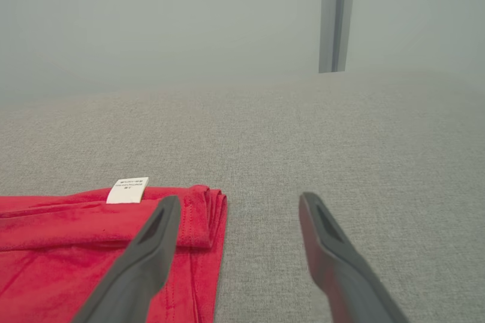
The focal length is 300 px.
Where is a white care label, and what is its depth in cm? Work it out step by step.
Position in the image: (125, 193)
Opposite edges: (110, 191), (144, 190)
Span in the image = √((144 − 110)² + (191 − 190)²) = 34 px
Real span ≈ 2.6 cm
Depth = focal length × real span / span in the image = 300 × 2.6 / 34 = 22.9 cm
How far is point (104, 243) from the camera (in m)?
0.21
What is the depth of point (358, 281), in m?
0.07
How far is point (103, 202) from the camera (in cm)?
22.7
